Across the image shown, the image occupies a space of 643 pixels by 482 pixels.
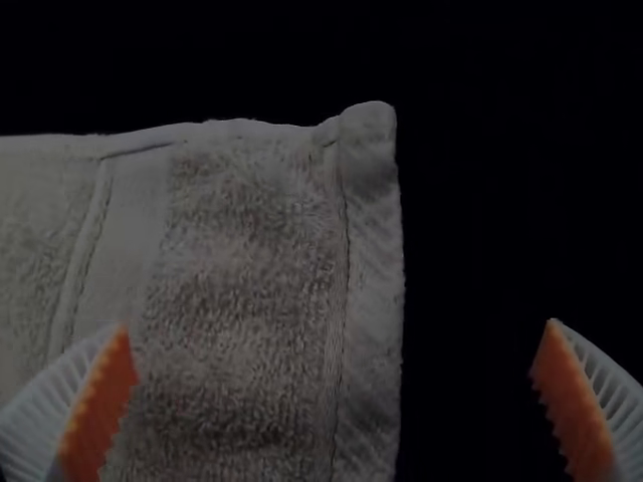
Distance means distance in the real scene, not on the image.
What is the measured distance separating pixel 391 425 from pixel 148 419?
53 mm

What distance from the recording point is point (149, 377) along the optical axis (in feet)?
0.382

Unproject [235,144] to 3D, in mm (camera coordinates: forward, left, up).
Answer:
(139, 24, 28)

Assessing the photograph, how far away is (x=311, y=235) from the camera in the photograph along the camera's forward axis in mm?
125

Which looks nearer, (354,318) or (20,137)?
(354,318)

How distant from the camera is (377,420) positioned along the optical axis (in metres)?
0.107

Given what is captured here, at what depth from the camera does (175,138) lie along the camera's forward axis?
0.474 feet

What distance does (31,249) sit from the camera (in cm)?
13.8

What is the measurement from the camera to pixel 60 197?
14.4cm

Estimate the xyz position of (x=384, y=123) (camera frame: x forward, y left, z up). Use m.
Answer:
(0.132, -0.013, 0.032)

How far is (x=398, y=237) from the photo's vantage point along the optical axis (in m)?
0.122

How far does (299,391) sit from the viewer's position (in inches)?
4.41

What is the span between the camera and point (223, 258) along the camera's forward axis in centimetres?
12.7

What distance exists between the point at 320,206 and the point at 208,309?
1.38 inches

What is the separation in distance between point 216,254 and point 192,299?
0.040ft

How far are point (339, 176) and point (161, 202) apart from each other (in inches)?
1.81

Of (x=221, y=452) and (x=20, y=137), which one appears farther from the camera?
(x=20, y=137)

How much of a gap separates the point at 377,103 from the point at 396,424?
0.077m

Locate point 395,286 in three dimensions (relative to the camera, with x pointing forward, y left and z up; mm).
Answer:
(118, -14, -7)

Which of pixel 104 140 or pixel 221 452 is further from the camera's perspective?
pixel 104 140

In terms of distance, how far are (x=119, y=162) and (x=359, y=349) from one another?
86 millimetres
